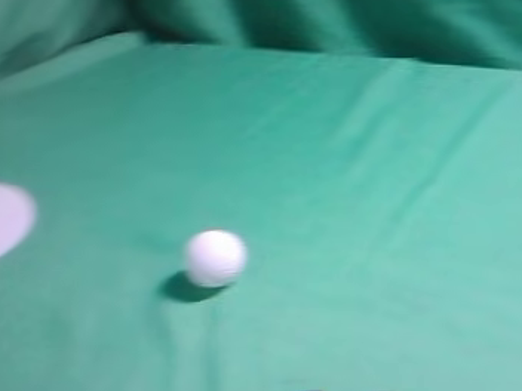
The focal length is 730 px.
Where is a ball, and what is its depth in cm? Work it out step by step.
Location: (215, 255)
Edge pixels: (184, 258), (246, 258)
Span in the image = 246 - 184 = 62 px
Actual span: about 4.3 cm
Distance = focal length * actual span / span in the image = 730 * 4.3 / 62 = 50.6 cm
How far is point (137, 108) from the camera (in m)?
0.80
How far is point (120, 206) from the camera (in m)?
0.64
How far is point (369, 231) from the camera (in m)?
0.55
